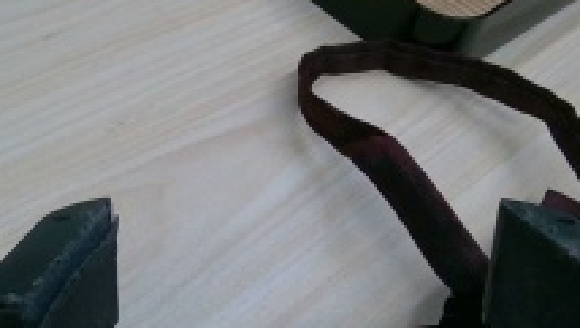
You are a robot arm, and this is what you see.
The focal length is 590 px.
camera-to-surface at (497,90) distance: 23.4 cm
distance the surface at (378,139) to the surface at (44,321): 13.0 cm
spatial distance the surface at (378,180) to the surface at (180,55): 10.6 cm
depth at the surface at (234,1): 26.9 cm
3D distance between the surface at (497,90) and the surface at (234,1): 11.9 cm
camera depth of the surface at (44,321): 6.7 cm
